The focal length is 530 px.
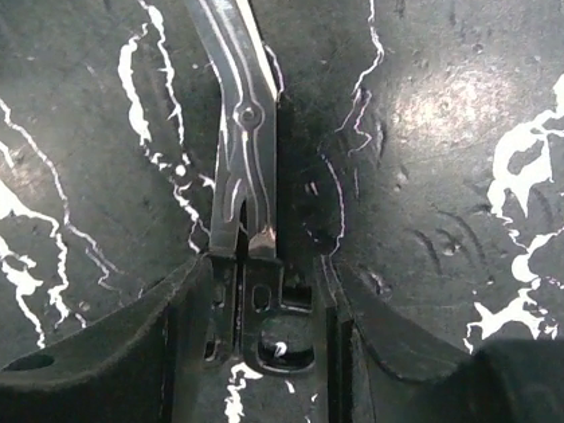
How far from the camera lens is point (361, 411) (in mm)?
72

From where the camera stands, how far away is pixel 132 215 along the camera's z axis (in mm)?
156

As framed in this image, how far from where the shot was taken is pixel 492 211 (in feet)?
0.48

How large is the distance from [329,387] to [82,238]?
0.301 ft

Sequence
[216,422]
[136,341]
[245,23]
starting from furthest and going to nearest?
[216,422] → [245,23] → [136,341]

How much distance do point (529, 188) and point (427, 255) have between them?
0.03 meters

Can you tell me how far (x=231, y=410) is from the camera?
0.19m

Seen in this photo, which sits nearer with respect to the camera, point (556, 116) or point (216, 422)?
point (556, 116)

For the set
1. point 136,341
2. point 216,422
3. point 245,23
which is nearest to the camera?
point 136,341

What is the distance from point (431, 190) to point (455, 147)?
0.01 m

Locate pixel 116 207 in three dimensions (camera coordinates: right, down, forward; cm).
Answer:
(-4.9, -0.1, 15.6)

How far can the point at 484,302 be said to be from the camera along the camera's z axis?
0.16m

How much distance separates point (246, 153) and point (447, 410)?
0.10 meters

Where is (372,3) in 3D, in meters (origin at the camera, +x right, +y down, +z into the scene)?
(0.022, -0.050, 0.124)

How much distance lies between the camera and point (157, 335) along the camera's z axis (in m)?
0.09

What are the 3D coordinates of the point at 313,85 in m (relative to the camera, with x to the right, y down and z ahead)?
(0.008, -0.032, 0.135)

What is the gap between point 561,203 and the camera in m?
0.14

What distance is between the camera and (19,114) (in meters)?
0.14

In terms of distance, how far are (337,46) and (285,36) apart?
0.01 metres

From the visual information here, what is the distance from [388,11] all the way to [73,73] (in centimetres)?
8.2

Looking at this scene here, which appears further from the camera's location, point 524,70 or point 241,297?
point 241,297

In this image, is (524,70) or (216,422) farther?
(216,422)

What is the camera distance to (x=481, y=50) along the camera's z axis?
0.419 ft
